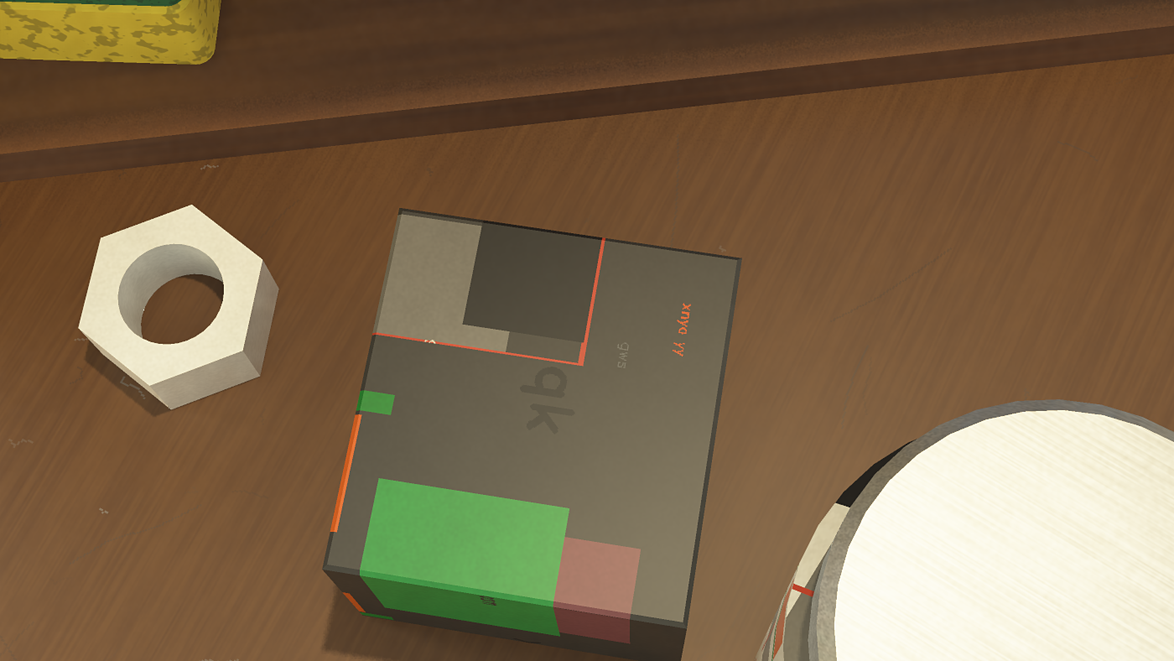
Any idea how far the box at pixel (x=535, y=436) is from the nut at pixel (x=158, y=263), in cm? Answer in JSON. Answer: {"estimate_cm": 9.7}
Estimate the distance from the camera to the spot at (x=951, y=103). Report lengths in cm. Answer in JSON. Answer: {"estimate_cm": 37.0}
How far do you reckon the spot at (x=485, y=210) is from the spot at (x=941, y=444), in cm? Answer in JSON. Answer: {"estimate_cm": 15.7}
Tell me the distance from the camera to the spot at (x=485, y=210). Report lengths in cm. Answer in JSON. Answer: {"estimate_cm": 36.5}
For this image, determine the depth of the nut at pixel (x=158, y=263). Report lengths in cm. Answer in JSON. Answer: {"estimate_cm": 35.3}
